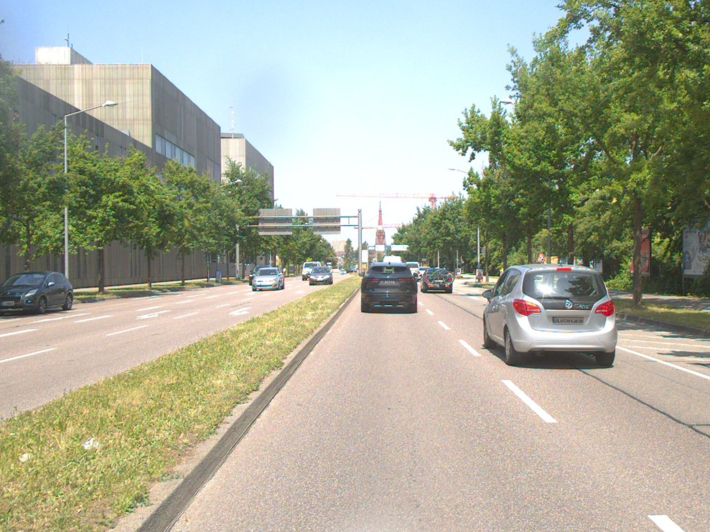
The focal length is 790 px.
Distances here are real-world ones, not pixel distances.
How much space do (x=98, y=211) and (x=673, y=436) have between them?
43860 millimetres

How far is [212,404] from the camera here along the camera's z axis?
24.4 feet

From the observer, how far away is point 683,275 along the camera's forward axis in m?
40.4

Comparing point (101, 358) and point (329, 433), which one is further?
point (101, 358)

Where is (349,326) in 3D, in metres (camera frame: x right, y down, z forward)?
(-0.15, 1.49, 20.30)

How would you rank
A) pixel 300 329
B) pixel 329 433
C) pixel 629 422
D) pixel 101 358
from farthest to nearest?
pixel 300 329, pixel 101 358, pixel 629 422, pixel 329 433

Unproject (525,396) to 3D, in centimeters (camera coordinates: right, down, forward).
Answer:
(203, 149, 929)

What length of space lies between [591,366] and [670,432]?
15.1 feet

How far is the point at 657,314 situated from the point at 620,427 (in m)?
17.1

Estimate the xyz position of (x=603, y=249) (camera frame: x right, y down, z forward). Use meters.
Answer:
(17.53, -1.08, 54.81)

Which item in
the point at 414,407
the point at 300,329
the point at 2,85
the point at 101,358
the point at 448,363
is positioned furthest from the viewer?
the point at 2,85

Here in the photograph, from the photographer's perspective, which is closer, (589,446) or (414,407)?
(589,446)

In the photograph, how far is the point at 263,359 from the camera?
11.0m

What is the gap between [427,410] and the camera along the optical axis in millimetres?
8507

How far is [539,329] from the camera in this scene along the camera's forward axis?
1152cm

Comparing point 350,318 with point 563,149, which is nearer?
point 350,318

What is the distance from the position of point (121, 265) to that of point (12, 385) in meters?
64.8

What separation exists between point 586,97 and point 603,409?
20630 millimetres

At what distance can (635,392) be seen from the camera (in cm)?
976

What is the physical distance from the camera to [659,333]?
18.6 metres

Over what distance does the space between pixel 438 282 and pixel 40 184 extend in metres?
21.4

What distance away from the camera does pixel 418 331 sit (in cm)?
1881

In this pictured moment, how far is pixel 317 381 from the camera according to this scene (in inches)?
417
